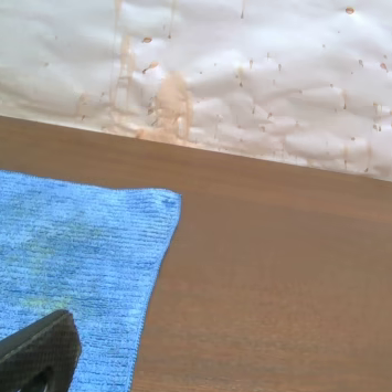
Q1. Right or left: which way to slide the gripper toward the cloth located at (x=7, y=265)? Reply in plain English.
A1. The side of the gripper that the cloth located at (x=7, y=265) is on is the left.

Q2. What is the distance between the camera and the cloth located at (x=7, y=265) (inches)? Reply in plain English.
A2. The depth of the cloth located at (x=7, y=265) is 12.4 inches.

